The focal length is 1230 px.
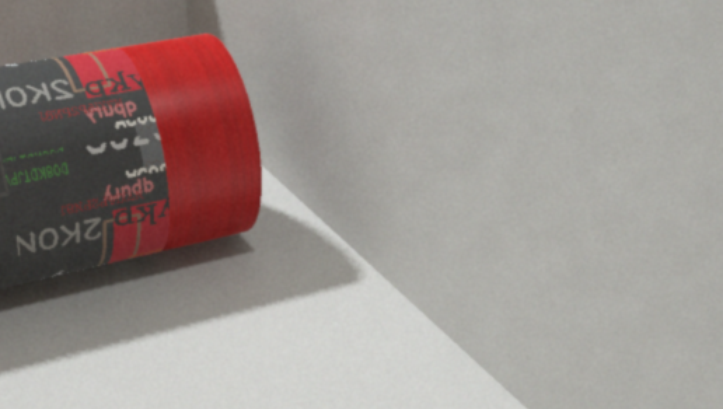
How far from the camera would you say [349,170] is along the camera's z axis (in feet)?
1.704

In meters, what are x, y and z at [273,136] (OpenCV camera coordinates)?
(-0.042, -0.033, 0.594)

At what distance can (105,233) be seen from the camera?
19.10 inches

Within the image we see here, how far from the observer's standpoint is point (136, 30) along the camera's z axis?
66.7 centimetres

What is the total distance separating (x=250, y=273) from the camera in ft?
1.690

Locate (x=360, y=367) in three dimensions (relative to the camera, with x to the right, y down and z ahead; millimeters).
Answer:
(0, 60, 449)

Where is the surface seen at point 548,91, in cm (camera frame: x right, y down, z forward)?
(5.6, -3.4, 37.1)

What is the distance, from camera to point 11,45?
25.19 inches

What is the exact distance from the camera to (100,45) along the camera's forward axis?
661mm

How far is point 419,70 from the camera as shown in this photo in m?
0.444

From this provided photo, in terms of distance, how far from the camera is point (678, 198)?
326 millimetres

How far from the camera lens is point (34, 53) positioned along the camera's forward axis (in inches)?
25.47
